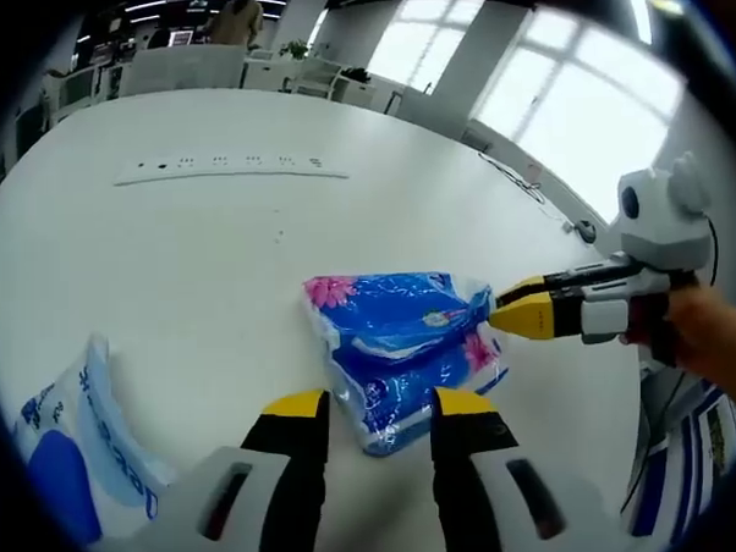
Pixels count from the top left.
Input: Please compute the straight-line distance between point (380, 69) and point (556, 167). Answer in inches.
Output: Just about 119 in.
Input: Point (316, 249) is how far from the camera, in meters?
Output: Maybe 0.20 m.
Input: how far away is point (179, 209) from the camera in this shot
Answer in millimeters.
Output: About 172 mm.
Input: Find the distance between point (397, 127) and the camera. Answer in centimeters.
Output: It's 73 cm away.
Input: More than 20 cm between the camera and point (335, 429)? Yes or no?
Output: no
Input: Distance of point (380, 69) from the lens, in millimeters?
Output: 3018 mm.
